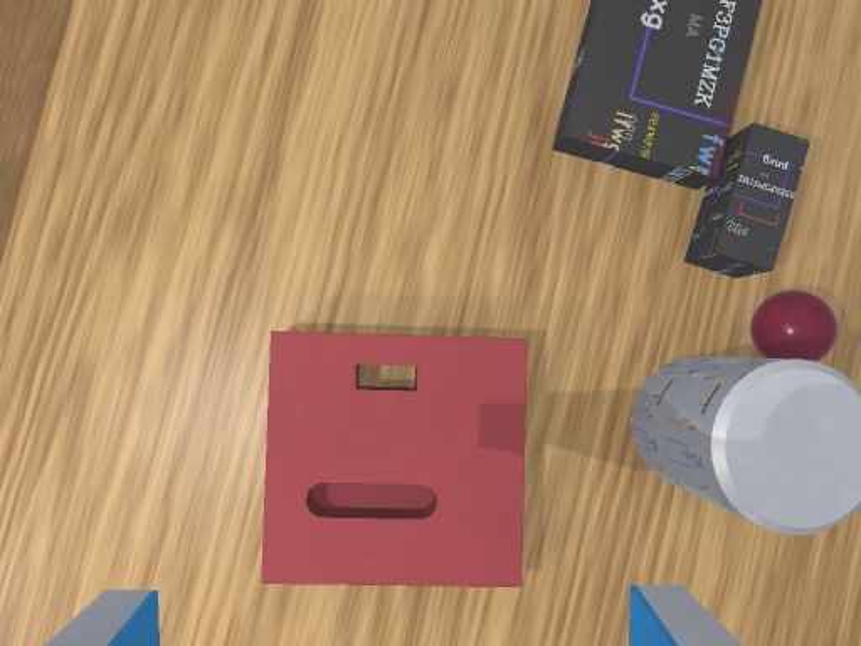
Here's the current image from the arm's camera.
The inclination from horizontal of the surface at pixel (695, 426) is 90 deg.
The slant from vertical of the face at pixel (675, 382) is 0 deg.
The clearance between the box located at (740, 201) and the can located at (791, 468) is 5cm.
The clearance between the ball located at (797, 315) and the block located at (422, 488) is 13cm.
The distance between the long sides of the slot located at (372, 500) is 2cm.
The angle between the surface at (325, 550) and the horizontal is 0 deg.
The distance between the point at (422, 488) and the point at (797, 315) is 22cm.
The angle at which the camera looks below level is 87 deg.
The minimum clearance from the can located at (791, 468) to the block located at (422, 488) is 7cm.
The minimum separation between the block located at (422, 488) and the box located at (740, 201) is 11cm.
